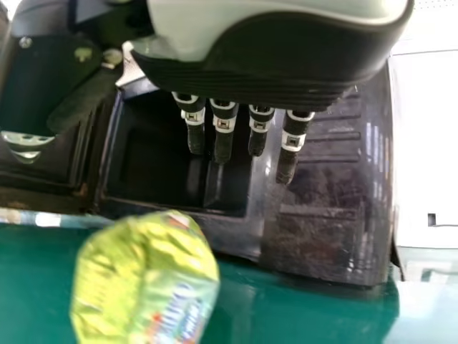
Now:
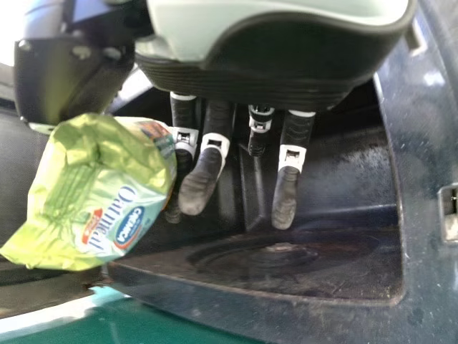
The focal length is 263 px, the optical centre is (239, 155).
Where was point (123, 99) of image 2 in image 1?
[136, 94]
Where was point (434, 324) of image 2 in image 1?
[247, 234]
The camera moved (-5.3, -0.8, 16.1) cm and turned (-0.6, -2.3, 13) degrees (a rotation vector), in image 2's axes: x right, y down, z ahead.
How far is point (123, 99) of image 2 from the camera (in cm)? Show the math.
In image 1: (136, 94)
Lens distortion: too large to triangulate
Estimated depth ≈ 25.1 cm
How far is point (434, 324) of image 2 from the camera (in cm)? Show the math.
In image 1: (247, 234)
Lens distortion: too large to triangulate
Estimated depth ≈ 7.9 cm
